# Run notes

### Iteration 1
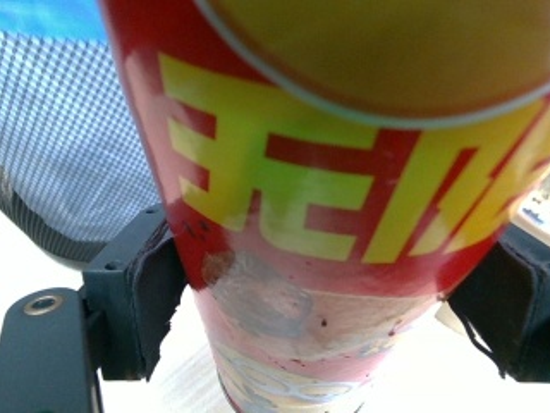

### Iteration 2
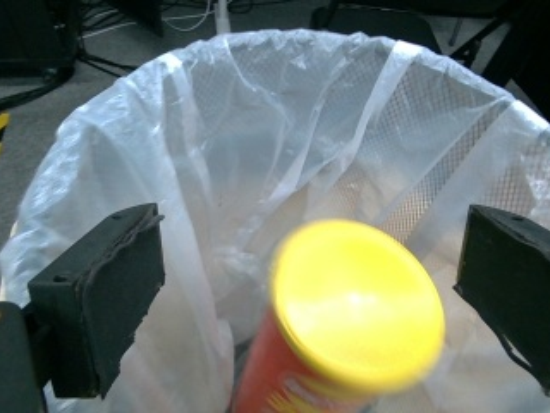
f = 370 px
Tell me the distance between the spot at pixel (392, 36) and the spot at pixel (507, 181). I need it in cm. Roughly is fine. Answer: 104 cm
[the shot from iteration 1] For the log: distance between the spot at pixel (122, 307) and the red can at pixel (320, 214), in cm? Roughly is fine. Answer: 5 cm
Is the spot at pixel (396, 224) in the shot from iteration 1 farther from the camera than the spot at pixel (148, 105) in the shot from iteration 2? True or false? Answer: false
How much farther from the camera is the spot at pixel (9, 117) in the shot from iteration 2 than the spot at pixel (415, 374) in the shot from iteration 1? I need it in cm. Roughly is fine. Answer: 110 cm
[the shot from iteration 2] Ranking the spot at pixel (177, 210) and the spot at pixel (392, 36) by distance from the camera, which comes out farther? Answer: the spot at pixel (392, 36)
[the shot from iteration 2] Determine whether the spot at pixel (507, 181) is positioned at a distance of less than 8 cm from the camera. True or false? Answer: false
